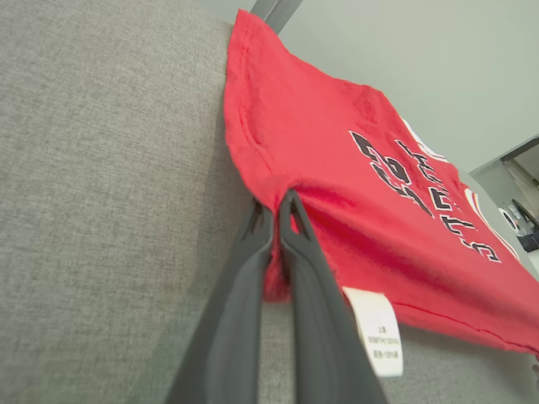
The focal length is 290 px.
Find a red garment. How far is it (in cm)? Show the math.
Position in the image: (323, 143)
Opposite edges: (228, 53), (519, 351)
Apparent size = √((519 - 228)² + (351 - 53)²) = 417 px
Physical size ≈ 32.0 cm
Distance = focal length × physical size / apparent size = 290 × 32.0 / 417 = 22.3 cm
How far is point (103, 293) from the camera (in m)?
0.11
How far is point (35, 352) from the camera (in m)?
0.09
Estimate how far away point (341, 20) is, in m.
0.62
